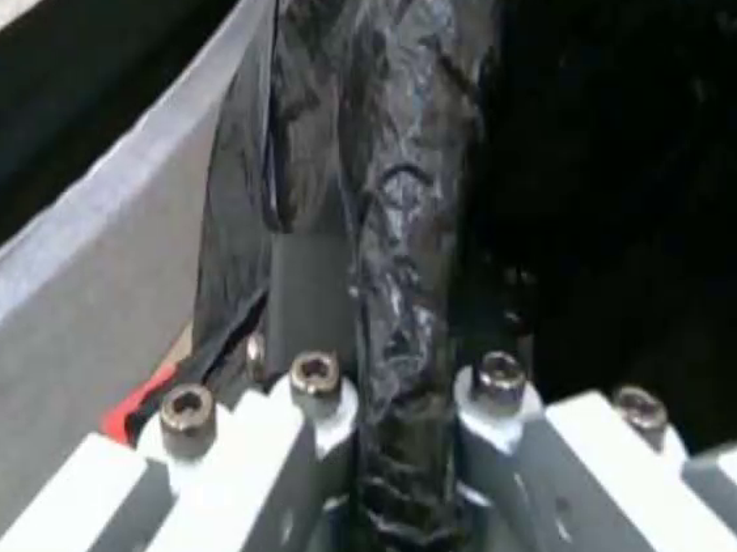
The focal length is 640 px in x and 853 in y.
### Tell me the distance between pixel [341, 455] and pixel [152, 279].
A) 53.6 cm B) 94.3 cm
A

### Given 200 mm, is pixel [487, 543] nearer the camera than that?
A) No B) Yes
B

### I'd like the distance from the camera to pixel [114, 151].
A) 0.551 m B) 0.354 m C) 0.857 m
A

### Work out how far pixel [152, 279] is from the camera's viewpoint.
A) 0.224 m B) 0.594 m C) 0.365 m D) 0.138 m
B

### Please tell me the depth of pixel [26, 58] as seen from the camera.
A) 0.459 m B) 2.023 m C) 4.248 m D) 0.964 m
A

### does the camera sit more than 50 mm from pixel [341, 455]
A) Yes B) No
A

